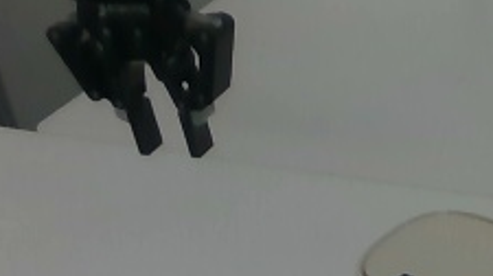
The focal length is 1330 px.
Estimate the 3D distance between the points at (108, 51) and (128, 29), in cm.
2.3
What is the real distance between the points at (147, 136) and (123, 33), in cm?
8.5
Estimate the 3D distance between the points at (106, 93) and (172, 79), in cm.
6.7
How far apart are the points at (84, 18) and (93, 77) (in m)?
0.045
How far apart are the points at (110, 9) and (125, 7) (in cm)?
1.3
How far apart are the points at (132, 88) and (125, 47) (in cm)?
4.4
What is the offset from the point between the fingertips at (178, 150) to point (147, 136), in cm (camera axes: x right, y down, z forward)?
-2.2, -0.9, -0.1
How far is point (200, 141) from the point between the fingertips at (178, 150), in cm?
3.0
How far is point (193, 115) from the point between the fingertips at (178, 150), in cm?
4.3
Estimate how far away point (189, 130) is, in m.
0.924
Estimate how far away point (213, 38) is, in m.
0.870
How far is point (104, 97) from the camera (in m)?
0.936
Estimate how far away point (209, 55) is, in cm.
87.9
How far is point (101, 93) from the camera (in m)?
0.934
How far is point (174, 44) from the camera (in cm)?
89.1
